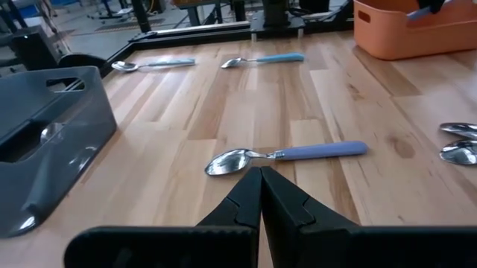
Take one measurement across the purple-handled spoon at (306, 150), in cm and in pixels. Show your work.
Physical size ≈ 16.1 cm
Opposite edges: (208, 165), (362, 142)
Size in the image = √((362 - 208)² + (165 - 142)²) = 156 px
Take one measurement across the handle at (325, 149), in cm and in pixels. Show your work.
Physical size ≈ 8.4 cm
Opposite edges: (283, 153), (367, 146)
Size in the image = √((367 - 283)² + (153 - 146)²) = 84 px
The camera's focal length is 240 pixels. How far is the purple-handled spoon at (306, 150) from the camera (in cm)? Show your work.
Distance from the camera = focal length × physical size / size in the image = 240 × 16.1 / 156 = 24.8 cm
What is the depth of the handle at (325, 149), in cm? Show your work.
Distance from the camera = focal length × physical size / size in the image = 240 × 8.4 / 84 = 24.0 cm
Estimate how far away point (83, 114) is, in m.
0.270
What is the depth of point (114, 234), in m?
0.034
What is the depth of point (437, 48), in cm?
39.0
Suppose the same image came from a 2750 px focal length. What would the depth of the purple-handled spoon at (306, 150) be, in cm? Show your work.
Distance from the camera = focal length × physical size / size in the image = 2750 × 16.1 / 156 = 283.8 cm
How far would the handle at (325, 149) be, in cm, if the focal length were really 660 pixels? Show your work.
Distance from the camera = focal length × physical size / size in the image = 660 × 8.4 / 84 = 66.0 cm
